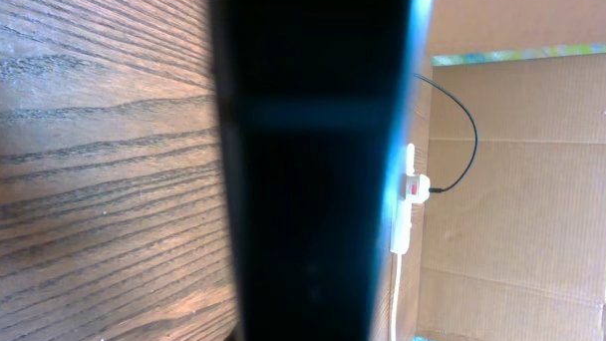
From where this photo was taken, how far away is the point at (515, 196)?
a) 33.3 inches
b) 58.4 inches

a) 33.3 inches

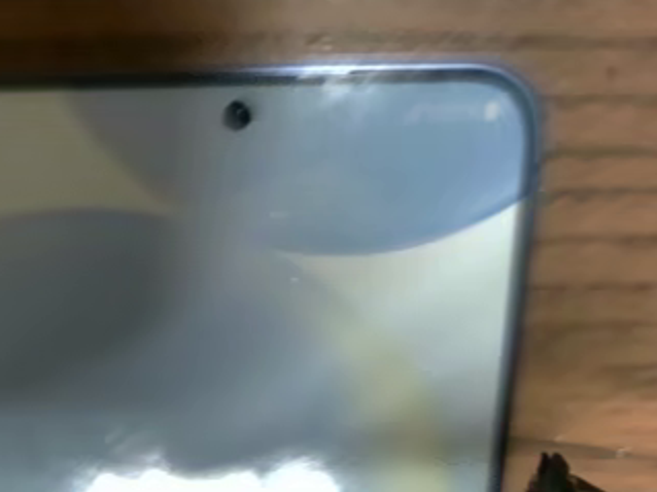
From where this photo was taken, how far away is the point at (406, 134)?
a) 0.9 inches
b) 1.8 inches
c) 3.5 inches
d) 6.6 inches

c) 3.5 inches

